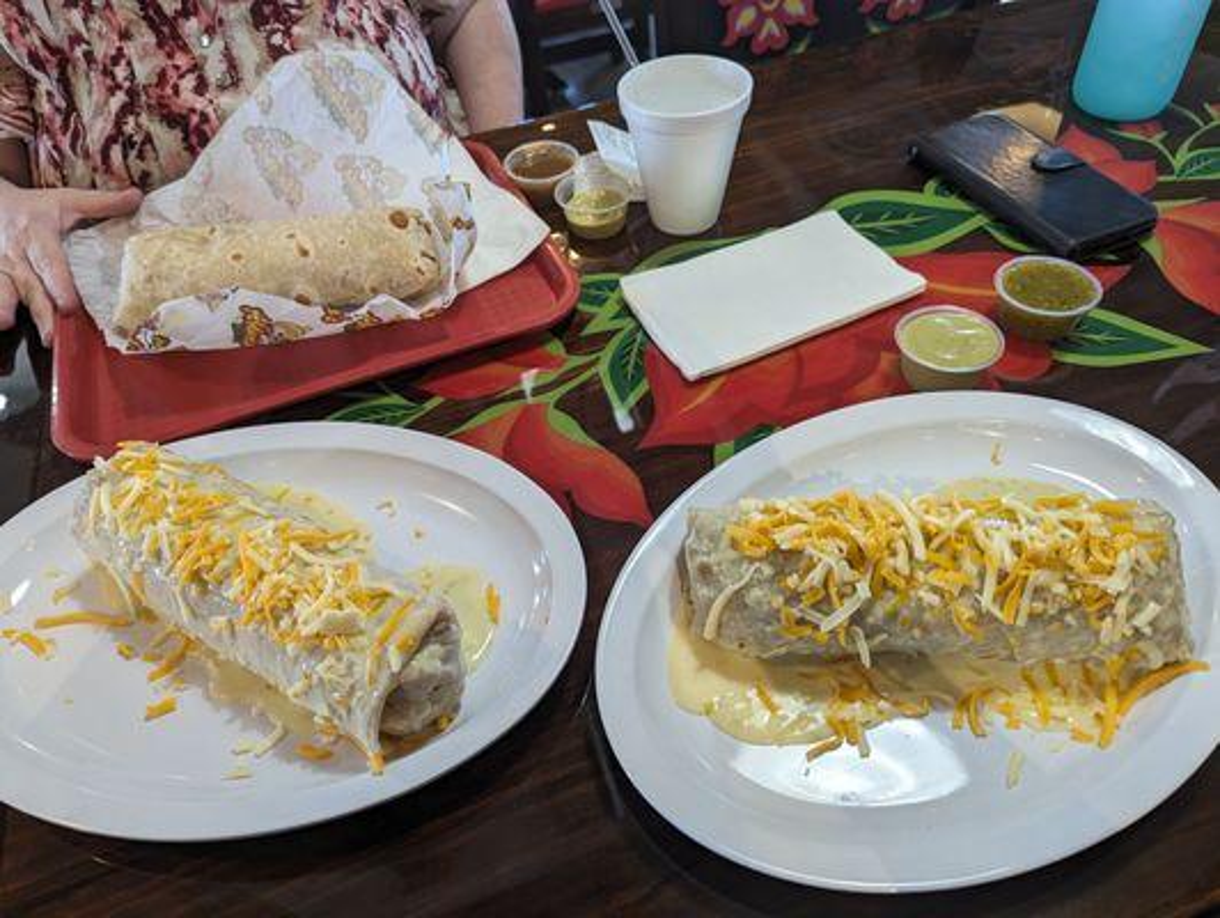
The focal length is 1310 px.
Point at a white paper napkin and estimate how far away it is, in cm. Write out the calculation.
Location: (764, 294)
Opposite edges: (643, 322), (916, 274)
Size in pixels = sqrt((916 - 643)^2 + (322 - 274)^2) = 277 px
True size: about 18.0 cm
Depth = focal length * true size / size in pixels = 1310 * 18.0 / 277 = 85.1 cm
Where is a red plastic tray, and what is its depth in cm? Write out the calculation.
Location: (285, 368)
Opposite edges: (51, 418), (579, 285)
Size in pixels = sqrt((579 - 51)^2 + (418 - 285)^2) = 544 px
True size: about 35.0 cm
Depth = focal length * true size / size in pixels = 1310 * 35.0 / 544 = 84.3 cm
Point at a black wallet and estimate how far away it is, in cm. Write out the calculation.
Location: (1035, 187)
Opposite edges: (925, 134), (1143, 235)
Size in pixels = sqrt((1143 - 925)^2 + (235 - 134)^2) = 240 px
True size: about 16.4 cm
Depth = focal length * true size / size in pixels = 1310 * 16.4 / 240 = 89.5 cm
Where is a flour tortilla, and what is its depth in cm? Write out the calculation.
Location: (280, 260)
Opposite edges: (122, 274), (434, 249)
Size in pixels = sqrt((434 - 122)^2 + (274 - 249)^2) = 313 px
True size: about 20.7 cm
Depth = focal length * true size / size in pixels = 1310 * 20.7 / 313 = 86.6 cm
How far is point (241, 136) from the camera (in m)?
0.946
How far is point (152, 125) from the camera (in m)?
0.953
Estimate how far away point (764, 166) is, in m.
0.973
